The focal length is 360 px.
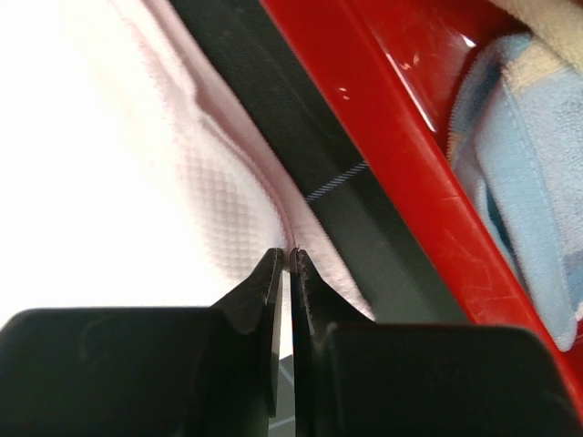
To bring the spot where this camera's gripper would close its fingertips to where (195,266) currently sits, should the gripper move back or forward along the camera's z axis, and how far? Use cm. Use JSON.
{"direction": "forward", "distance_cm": 2.7}

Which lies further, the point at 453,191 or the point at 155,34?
the point at 155,34

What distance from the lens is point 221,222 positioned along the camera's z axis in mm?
163

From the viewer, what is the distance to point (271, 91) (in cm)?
15.0

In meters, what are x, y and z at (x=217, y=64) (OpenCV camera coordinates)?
(-0.032, -0.065, 0.150)

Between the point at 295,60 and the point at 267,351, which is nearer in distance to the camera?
the point at 267,351

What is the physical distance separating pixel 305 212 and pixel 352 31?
9.8cm

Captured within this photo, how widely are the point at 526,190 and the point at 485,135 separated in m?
0.022

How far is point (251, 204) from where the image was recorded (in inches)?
6.22

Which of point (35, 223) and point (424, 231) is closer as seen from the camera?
point (424, 231)

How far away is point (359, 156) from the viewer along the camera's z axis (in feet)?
0.504

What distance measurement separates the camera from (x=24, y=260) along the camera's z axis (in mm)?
189

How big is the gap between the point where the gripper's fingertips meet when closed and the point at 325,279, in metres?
0.029

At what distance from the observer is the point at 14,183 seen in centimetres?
16.8

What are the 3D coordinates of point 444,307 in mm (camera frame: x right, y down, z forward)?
(73, 43, 171)

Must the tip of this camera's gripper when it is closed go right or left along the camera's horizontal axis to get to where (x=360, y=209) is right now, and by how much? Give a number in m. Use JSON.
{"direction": "right", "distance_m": 0.033}

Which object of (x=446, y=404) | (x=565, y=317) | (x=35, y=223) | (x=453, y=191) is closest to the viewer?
(x=446, y=404)

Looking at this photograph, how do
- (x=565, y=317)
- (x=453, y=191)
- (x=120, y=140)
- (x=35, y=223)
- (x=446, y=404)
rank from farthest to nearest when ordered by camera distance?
(x=35, y=223) → (x=120, y=140) → (x=565, y=317) → (x=453, y=191) → (x=446, y=404)

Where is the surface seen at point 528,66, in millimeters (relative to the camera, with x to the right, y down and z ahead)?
(70, -45, 105)

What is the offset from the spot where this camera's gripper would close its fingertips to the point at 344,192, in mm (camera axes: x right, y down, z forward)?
(26, -29, 11)

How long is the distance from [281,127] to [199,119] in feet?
0.112

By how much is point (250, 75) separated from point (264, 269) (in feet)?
0.274

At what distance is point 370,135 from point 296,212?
89 millimetres

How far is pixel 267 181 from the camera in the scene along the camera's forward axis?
157mm

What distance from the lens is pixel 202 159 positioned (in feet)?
0.500

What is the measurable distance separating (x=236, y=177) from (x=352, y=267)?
0.227ft

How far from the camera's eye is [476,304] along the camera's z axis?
3.27 inches
